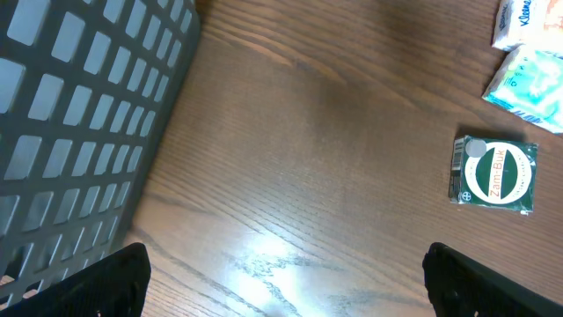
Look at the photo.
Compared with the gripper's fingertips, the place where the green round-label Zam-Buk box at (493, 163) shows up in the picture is higher.
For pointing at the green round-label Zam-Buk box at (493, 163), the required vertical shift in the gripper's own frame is down.
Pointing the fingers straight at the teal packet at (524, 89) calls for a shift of 8.5 inches right and 0.7 inches up.
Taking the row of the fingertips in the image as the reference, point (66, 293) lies below it.
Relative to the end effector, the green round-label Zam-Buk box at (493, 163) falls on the right.
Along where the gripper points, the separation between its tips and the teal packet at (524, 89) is 7.3 inches.
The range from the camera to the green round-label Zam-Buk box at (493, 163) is 10.1 inches.
